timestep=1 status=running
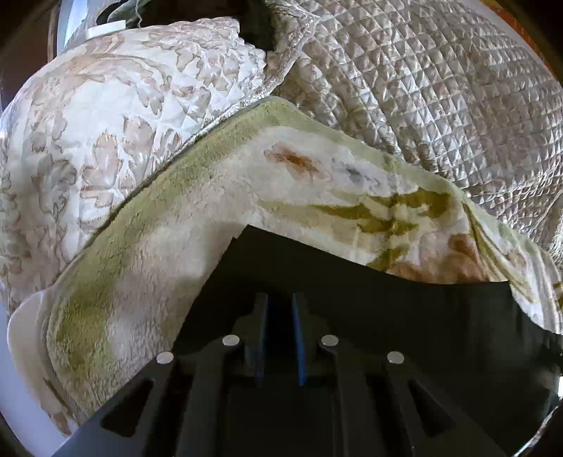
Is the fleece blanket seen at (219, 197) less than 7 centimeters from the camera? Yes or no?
no
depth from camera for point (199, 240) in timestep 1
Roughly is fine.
14 centimeters
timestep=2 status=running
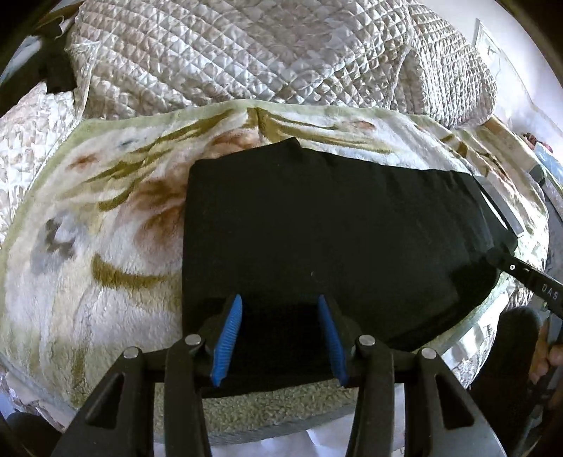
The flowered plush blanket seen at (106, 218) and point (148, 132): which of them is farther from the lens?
point (148, 132)
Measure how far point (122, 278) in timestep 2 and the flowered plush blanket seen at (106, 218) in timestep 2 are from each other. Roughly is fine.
8 centimeters
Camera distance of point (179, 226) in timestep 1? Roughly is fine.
14 centimeters
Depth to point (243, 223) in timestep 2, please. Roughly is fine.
16 centimeters
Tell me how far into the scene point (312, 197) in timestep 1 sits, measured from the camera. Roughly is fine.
20 centimeters
